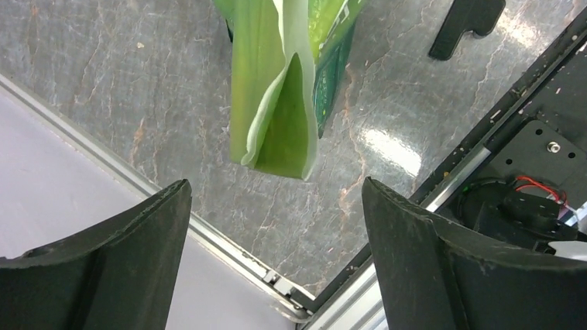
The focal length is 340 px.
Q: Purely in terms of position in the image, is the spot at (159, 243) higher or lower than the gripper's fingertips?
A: lower
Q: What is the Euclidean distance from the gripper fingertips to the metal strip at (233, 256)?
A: 0.357 m
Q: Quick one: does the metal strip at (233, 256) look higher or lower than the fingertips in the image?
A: lower
